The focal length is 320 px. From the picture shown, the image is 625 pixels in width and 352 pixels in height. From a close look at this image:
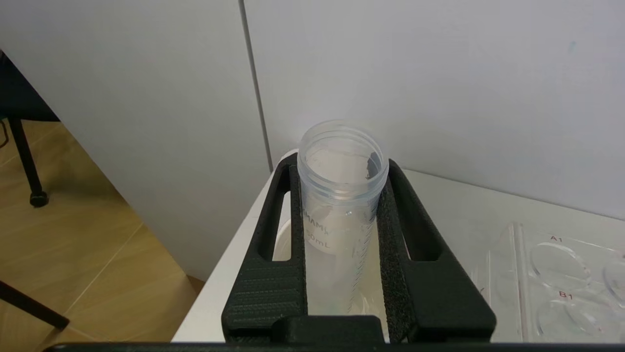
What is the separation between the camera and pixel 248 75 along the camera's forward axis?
319mm

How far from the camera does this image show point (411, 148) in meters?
0.309

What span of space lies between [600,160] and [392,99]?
0.559ft

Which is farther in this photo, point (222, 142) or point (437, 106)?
point (222, 142)

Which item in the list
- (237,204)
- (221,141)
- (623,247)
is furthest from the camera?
(237,204)

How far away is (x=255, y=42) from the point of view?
28.6 cm

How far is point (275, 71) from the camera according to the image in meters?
0.302

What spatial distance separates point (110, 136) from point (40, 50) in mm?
169

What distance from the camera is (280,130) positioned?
356 millimetres

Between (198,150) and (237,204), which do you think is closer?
(198,150)

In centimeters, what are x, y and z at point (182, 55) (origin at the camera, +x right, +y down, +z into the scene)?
(-13.8, -13.0, 34.3)

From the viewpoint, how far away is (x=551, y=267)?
191 mm

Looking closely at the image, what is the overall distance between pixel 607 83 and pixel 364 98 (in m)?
0.168

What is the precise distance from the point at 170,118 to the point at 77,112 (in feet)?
0.827

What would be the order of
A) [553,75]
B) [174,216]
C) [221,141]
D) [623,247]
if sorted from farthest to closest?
[174,216] > [221,141] > [623,247] > [553,75]

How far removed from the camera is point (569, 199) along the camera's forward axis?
283 mm

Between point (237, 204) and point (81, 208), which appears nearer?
point (237, 204)

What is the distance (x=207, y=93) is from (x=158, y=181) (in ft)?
1.150

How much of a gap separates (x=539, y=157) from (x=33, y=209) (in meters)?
1.758

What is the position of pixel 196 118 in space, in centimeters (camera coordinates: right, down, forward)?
(-15.0, -7.3, 41.9)

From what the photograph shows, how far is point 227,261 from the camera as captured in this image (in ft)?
0.917

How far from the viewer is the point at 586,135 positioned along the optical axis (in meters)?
0.238

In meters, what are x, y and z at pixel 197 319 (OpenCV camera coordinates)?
(-0.088, 0.114, 0.247)
